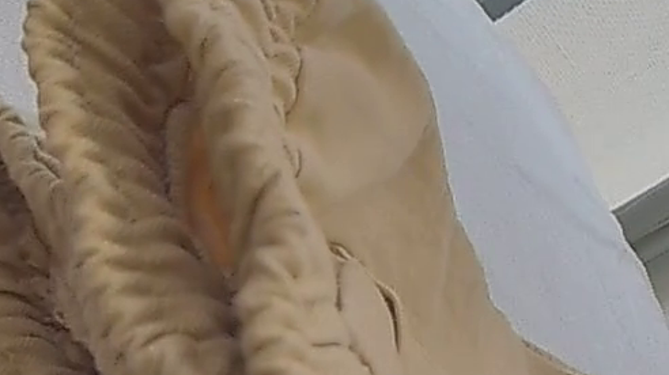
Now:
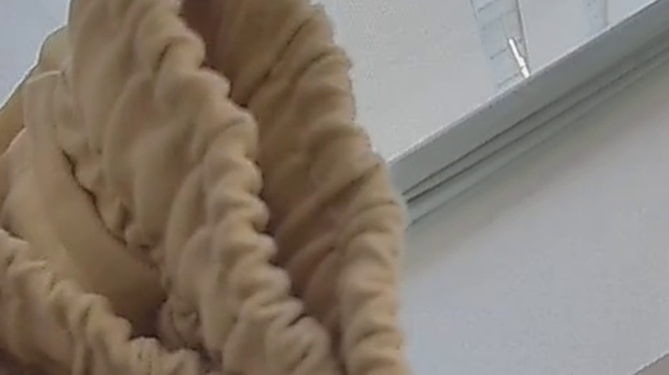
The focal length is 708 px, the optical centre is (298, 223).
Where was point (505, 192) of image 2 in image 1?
out of view
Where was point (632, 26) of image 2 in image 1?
out of view
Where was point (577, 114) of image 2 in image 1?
out of view
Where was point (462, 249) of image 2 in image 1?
out of view
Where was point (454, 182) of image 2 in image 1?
out of view
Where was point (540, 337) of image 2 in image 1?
out of view
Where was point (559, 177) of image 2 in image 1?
out of view
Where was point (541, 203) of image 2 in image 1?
out of view
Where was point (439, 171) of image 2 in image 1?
out of view
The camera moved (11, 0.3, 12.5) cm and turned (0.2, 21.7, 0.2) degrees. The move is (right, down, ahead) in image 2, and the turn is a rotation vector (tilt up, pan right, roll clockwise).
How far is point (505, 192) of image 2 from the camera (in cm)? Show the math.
Same point in image 1: out of view, so can't triangulate
Estimated depth ≈ 202.6 cm
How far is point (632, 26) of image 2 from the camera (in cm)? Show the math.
Same point in image 1: out of view, so can't triangulate
Estimated depth ≈ 189.6 cm
